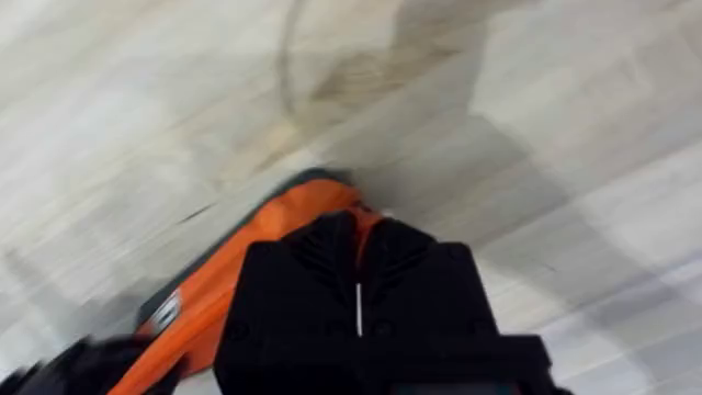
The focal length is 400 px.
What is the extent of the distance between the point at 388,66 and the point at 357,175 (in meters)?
0.081

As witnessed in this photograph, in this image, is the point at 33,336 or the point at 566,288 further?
the point at 33,336

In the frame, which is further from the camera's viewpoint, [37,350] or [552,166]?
[37,350]

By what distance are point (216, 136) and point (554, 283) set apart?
0.936 feet

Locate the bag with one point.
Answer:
(237, 273)

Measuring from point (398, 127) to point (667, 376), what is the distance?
304mm

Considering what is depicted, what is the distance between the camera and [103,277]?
350mm

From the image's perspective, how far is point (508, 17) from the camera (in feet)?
0.861

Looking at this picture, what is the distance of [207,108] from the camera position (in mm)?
299

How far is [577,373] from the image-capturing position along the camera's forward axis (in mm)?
337

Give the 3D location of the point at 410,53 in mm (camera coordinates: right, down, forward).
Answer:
(38, -95, 275)

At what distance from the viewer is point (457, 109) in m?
0.282

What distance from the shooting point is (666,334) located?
319mm

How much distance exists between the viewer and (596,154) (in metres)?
0.283

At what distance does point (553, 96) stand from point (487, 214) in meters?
0.095

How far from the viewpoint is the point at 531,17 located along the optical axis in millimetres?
261

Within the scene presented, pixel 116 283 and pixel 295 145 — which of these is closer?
pixel 295 145

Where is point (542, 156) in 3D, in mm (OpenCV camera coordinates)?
(133, -25, 286)
